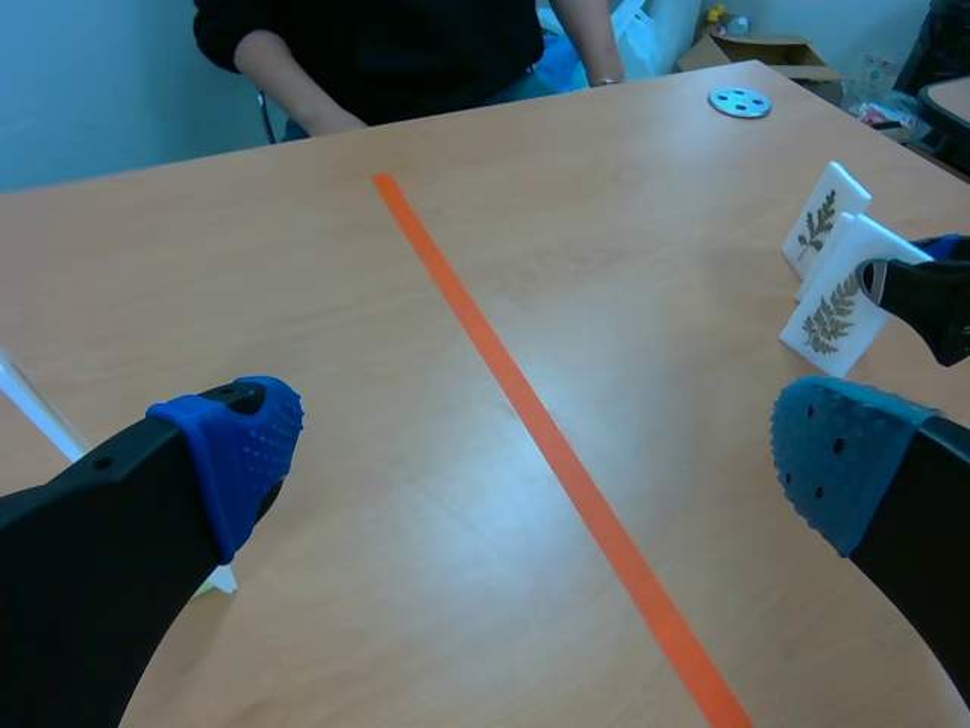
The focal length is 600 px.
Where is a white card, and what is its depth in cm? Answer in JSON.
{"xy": [837, 193], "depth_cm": 46.8}
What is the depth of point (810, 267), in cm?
49.1
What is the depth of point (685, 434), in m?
0.401
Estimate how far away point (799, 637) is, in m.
0.323
